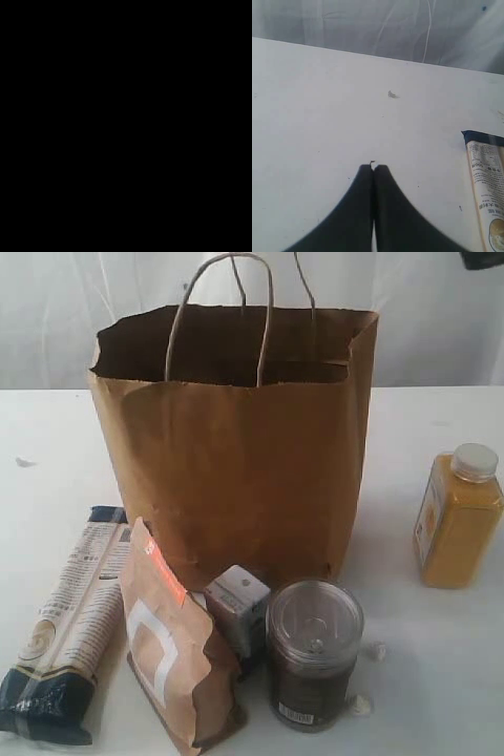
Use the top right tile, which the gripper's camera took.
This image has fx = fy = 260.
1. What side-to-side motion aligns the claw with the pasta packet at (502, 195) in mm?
Right: 160 mm.
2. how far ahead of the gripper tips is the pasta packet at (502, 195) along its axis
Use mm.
Around 164 mm.
